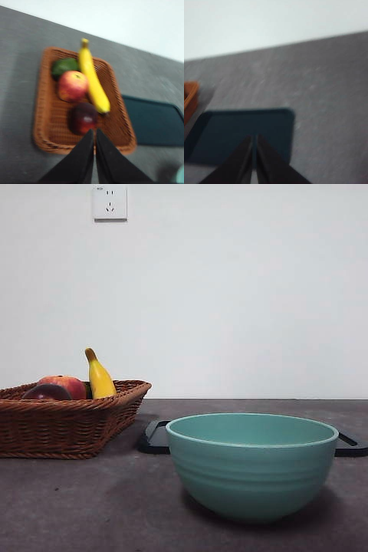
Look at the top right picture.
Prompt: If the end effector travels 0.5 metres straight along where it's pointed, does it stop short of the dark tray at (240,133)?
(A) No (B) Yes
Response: A

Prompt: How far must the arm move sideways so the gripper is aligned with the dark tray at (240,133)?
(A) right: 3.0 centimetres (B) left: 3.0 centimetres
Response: B

